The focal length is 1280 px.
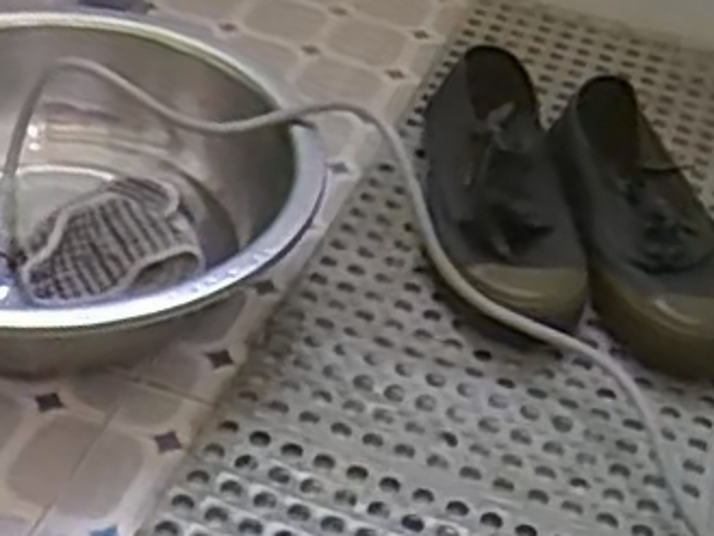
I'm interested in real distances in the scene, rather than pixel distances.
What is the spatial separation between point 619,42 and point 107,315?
0.650 metres

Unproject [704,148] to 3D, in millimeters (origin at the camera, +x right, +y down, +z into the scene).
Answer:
(278, -96, 1034)

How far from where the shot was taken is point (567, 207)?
0.886 metres

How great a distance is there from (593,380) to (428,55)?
1.381ft

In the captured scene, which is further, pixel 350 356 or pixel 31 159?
pixel 31 159

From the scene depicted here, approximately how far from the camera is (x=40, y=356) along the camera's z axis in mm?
751

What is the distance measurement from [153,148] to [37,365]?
20.7 centimetres

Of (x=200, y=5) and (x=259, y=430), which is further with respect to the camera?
(x=200, y=5)

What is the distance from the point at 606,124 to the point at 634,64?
21.4 centimetres

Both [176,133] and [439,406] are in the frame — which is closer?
[439,406]

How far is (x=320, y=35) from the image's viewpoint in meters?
1.128

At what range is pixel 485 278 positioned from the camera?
0.809 metres

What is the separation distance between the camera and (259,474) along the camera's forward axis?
0.714 m

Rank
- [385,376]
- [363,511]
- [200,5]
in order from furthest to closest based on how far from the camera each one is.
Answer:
[200,5], [385,376], [363,511]

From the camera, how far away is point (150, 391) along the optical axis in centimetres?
75.4

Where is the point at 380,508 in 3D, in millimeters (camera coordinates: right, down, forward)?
(13, 133, 706)

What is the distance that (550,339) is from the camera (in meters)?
0.793

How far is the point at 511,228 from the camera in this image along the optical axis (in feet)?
2.810

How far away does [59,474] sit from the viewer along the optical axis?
698 mm

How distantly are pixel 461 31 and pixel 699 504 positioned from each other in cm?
55.9

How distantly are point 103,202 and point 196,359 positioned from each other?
0.141 m

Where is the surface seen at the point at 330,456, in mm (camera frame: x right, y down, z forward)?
(-15, 108, 732)

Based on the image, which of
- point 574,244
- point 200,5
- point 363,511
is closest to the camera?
point 363,511
